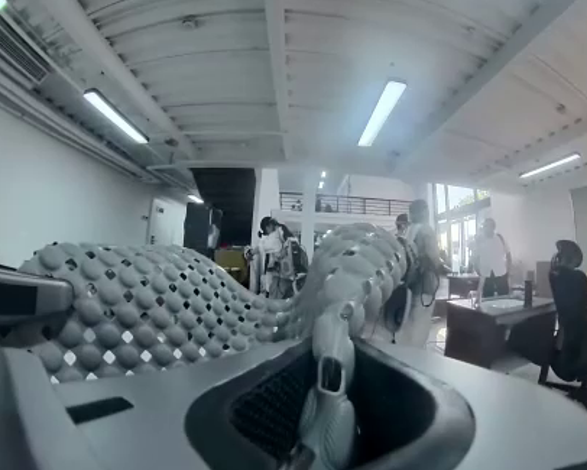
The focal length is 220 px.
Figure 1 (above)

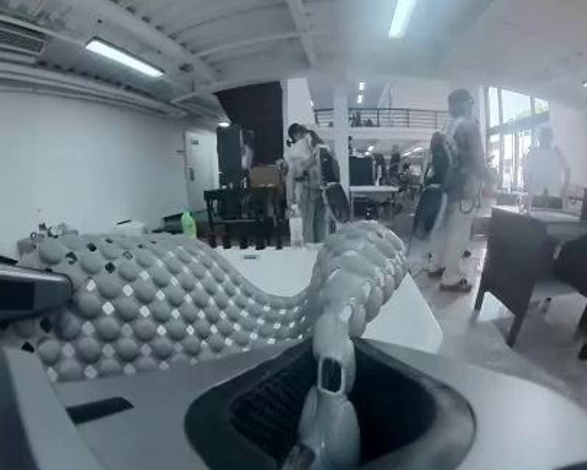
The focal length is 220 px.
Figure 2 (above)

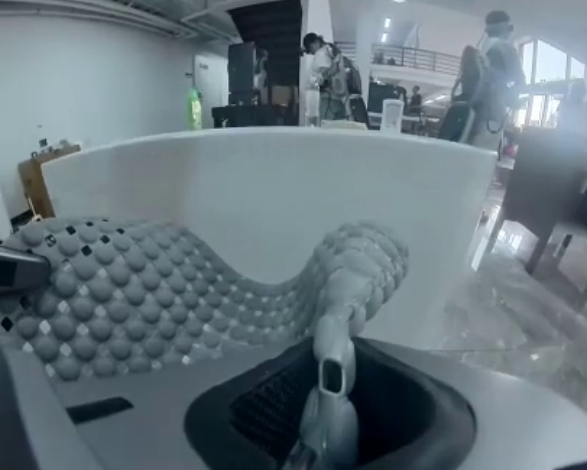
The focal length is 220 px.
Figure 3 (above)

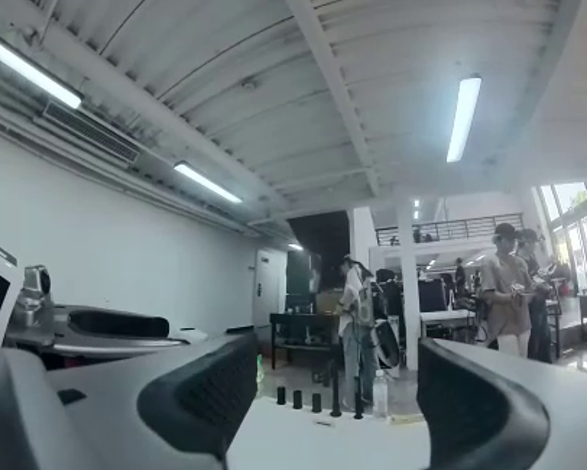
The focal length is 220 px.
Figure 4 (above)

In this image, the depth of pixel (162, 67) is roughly 1.54 m.
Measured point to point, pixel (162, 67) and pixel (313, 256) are 3.49 m apart.
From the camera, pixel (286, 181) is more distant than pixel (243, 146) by 0.77 m.
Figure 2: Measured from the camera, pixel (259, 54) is 2.76 m away.
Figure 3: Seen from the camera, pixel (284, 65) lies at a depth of 3.54 m.
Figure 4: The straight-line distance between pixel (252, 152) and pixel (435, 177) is 2.76 m.
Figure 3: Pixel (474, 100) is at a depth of 1.00 m.
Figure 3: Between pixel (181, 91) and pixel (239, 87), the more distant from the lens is pixel (181, 91).
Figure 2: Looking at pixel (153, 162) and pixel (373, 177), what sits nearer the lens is pixel (373, 177).
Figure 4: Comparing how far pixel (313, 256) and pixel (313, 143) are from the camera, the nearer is pixel (313, 143).
